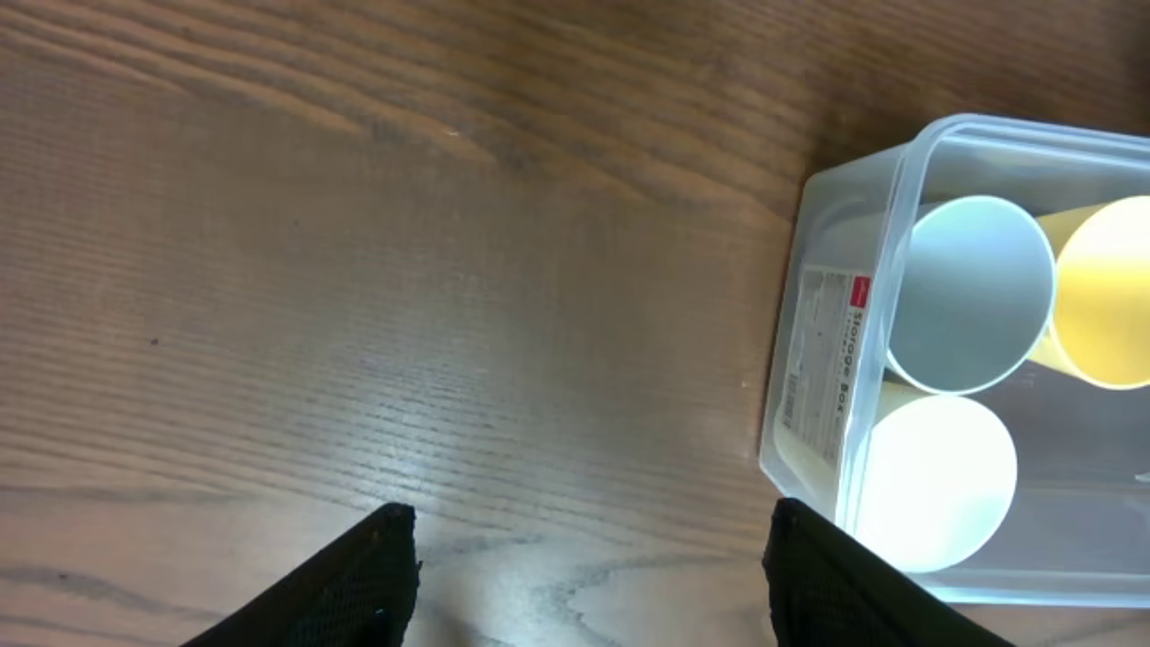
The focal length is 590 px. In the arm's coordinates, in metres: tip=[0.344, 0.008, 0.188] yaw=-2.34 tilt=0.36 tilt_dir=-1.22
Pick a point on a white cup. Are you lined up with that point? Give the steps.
White cup: pixel (976, 295)
Going straight down, the gripper lands at: (512, 340)
Error right in the image ~ 0.194 m
Error up in the image ~ 0.028 m
Image right, in the arm's axes = (cos(yaw), sin(yaw)) = (cos(-2.34), sin(-2.34)) = (-0.696, -0.718)
Image up, in the arm's axes = (-sin(yaw), cos(yaw)) = (0.718, -0.696)
Move = error right * image right + error up * image up = 0.194 * (-0.696, -0.718) + 0.028 * (0.718, -0.696) = (-0.115, -0.159) m
Goal = tip + move = (0.344, 0.008) + (-0.115, -0.159) = (0.229, -0.151) m
Distance to move = sqrt((-0.115)**2 + (-0.159)**2) = 0.196 m
Lined up (within 0.02 m)? 0.196 >= 0.02, so no
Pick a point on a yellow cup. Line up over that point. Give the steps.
Yellow cup: pixel (1096, 340)
Going straight down, the gripper lands at: (512, 340)
Error right in the image ~ 0.238 m
Error up in the image ~ 0.010 m
Image right, in the arm's axes = (cos(yaw), sin(yaw)) = (cos(-2.34), sin(-2.34)) = (-0.696, -0.718)
Image up, in the arm's axes = (-sin(yaw), cos(yaw)) = (0.718, -0.696)
Move = error right * image right + error up * image up = 0.238 * (-0.696, -0.718) + 0.010 * (0.718, -0.696) = (-0.158, -0.178) m
Goal = tip + move = (0.344, 0.008) + (-0.158, -0.178) = (0.186, -0.170) m
Distance to move = sqrt((-0.158)**2 + (-0.178)**2) = 0.238 m
Already lined up (within 0.02 m)? 0.238 >= 0.02, so no
